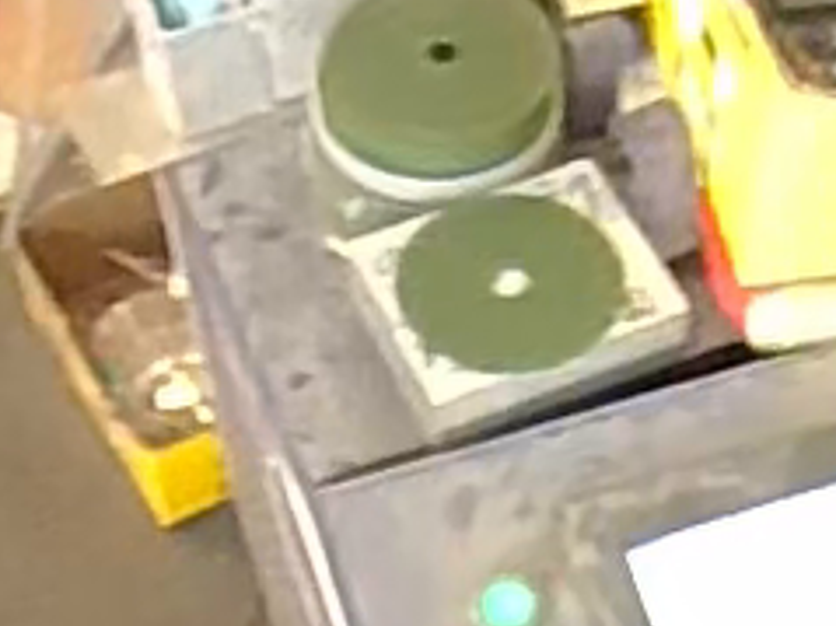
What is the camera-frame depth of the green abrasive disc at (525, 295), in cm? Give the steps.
Edges: (395, 284), (626, 284)
True size parallel to the image plane ~ 10.4 cm
Apparent size = 626 - 395 = 231 px
Focal length ~ 1960 px
Distance from the camera = focal length * true size / apparent size = 1960 * 10.4 / 231 = 88.2 cm
